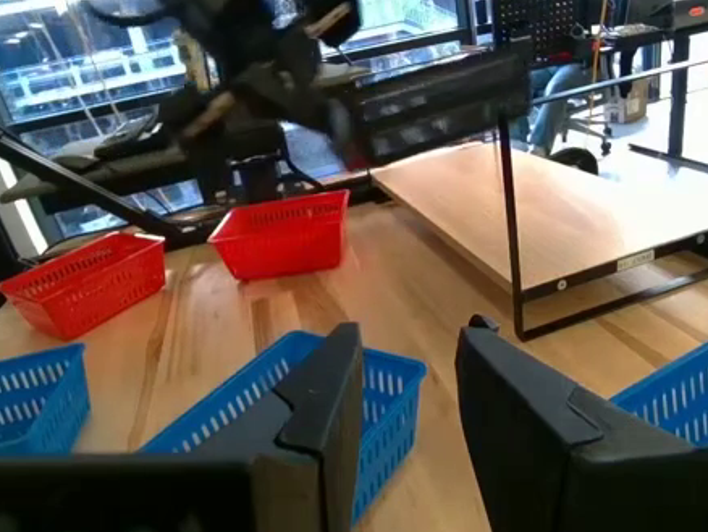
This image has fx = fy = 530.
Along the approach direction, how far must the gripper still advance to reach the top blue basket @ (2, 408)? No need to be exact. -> 24 centimetres
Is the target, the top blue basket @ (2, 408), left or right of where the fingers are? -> Left
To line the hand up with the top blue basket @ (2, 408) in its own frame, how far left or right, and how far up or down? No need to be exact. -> Left: 29 centimetres; down: 20 centimetres
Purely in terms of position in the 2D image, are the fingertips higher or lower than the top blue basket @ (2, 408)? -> Higher
